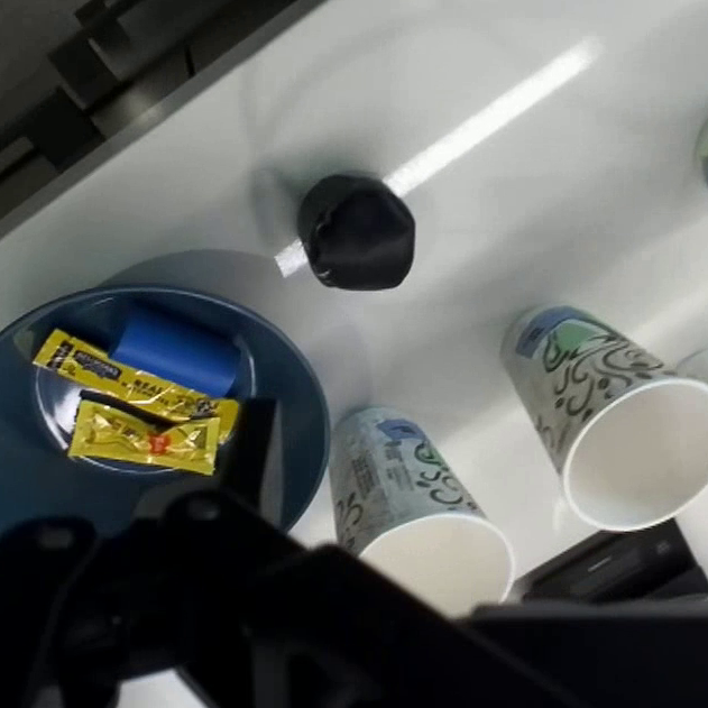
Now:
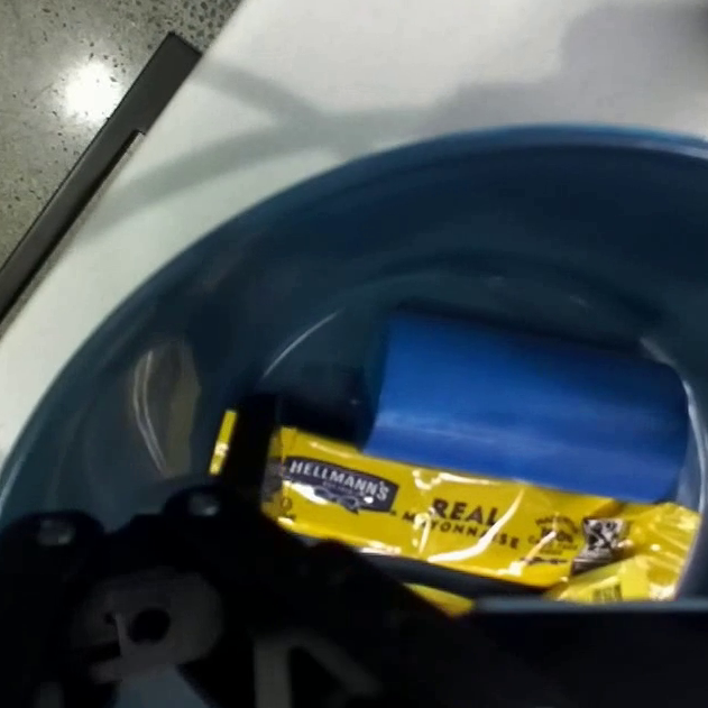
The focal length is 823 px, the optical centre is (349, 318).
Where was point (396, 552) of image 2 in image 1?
[115, 396]
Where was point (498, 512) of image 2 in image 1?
[162, 389]
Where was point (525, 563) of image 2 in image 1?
[169, 411]
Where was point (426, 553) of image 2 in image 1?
[128, 399]
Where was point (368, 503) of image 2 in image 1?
[108, 375]
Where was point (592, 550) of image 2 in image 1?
[199, 411]
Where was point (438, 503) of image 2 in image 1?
[137, 381]
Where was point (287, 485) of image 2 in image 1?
[73, 361]
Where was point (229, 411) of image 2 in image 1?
[55, 329]
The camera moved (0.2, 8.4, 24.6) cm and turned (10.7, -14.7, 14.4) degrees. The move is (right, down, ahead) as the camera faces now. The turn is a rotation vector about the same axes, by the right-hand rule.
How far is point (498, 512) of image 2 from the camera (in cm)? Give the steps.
In image 1: (162, 389)
Lens distortion: small
With the camera's turn undone = (162, 389) rotated by (-10.7, 14.7, -14.4) degrees = (415, 563)
Parallax in x = 415 − 498 = -83 px
Pixels from centre = 415 − 349 = 66 px
Depth = (focal length × move right − pixels from centre × move ahead) / parallax = (823 × 0.2 − 66 × 24.6) / (-83) = (164.6 − 1623.6) / (-83) = -1459 / (-83) = 17.6 cm
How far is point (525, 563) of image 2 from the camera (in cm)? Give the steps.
In image 1: (169, 411)
Lens distortion: small
With the camera's turn undone = (169, 411) rotated by (-10.7, 14.7, -14.4) degrees = (427, 585)
Parallax in x = 427 − 525 = -98 px
Pixels from centre = 427 − 349 = 78 px
Depth = (focal length × move right − pixels from centre × move ahead) / parallax = (823 × 0.2 − 78 × 24.6) / (-98) = (164.6 − 1918.8) / (-98) = -1754.2 / (-98) = 17.9 cm
